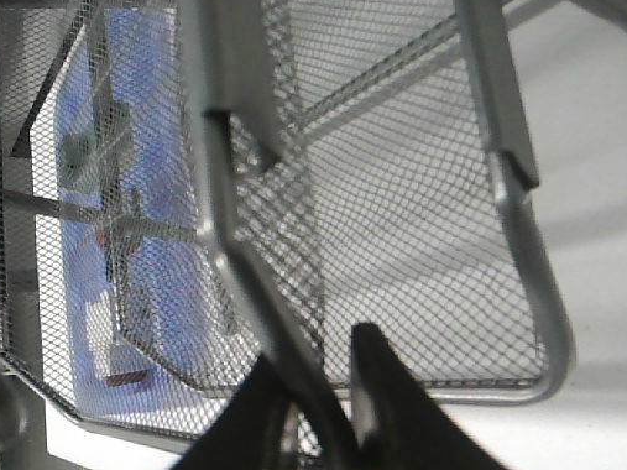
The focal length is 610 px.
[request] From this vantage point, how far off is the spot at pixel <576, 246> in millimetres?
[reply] 190
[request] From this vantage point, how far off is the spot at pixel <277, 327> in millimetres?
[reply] 83
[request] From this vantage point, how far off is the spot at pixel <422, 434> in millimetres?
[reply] 77
